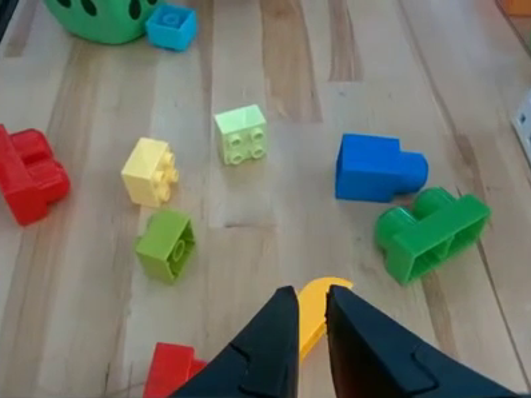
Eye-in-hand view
Q: How wide does the blue brick at 378,167 measure?
A: 4.3cm.
Q: Where along the depth axis is the red brick at 22,171, counting from the camera?
A: 26.6cm.
Q: The blue brick at 378,167 length?
A: 6.1cm.
